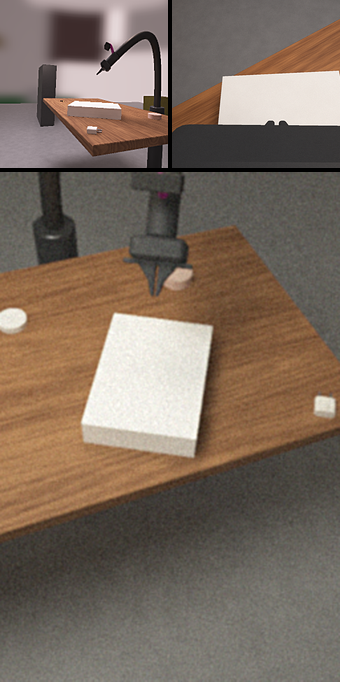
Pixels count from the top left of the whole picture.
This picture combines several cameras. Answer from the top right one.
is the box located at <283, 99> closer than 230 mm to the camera No
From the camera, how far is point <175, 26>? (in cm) 131.3
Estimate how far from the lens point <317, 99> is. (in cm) 30.5
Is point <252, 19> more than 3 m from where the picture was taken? No
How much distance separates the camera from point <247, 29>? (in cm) 123.8
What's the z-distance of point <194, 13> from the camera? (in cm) 134.2
